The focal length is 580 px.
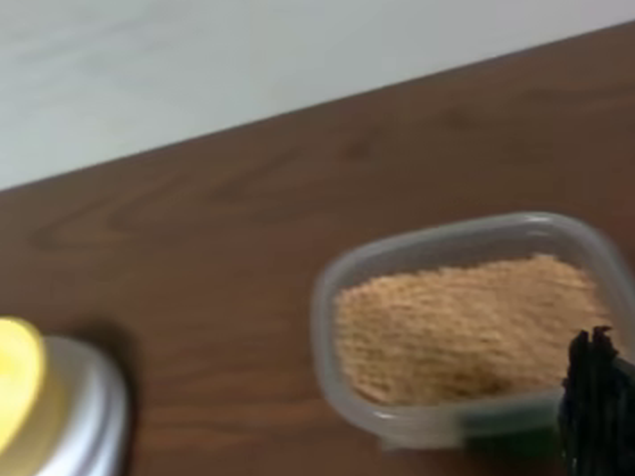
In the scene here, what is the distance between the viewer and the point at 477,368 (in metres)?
0.306

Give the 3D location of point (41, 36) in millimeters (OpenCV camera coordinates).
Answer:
(-263, -192, 518)

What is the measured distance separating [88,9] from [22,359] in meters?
0.325

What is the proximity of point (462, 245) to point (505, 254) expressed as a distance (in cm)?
2.5

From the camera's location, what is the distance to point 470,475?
1.070 ft

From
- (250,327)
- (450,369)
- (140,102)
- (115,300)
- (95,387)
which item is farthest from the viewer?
(140,102)

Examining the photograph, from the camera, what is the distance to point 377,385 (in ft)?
0.998

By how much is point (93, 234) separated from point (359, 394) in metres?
0.359

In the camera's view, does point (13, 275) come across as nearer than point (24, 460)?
No

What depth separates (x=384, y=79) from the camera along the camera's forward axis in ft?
1.949

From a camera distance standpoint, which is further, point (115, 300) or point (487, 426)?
point (115, 300)

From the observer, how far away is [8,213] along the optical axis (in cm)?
61.7

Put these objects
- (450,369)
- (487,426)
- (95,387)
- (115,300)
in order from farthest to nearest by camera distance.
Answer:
1. (115,300)
2. (95,387)
3. (450,369)
4. (487,426)

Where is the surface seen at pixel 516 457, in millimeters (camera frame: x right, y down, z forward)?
(105, 117, 328)

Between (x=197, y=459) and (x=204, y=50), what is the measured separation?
372mm

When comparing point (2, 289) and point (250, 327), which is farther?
point (2, 289)

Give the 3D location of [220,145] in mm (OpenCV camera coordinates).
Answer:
(-103, -98, 599)

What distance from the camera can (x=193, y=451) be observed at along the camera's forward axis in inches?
14.67

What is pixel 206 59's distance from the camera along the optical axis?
0.555m

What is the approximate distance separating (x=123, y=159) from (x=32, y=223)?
0.119m

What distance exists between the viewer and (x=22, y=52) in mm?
525

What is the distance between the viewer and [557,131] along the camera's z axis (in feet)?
1.613

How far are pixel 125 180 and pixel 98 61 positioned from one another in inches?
4.95
